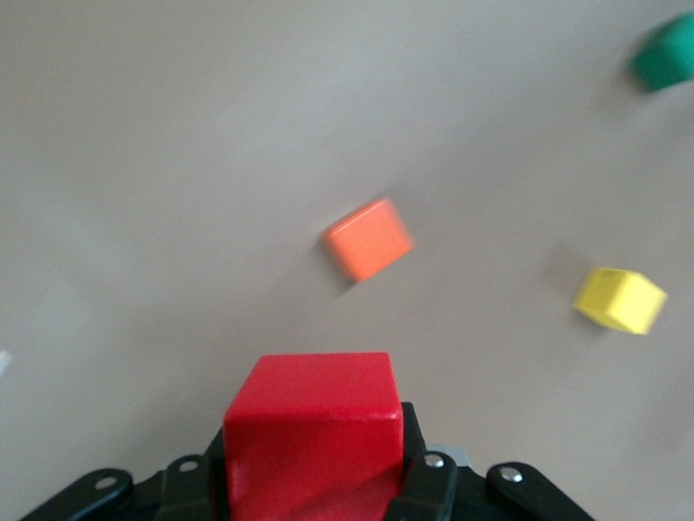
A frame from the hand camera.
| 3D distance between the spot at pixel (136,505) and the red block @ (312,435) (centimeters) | 5 |
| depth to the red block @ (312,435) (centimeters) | 11 |
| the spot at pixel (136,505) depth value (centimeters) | 11 |
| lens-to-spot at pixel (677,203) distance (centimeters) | 48 |
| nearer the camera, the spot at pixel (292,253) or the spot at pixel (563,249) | spot at pixel (292,253) |
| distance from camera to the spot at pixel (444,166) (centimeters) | 40 |
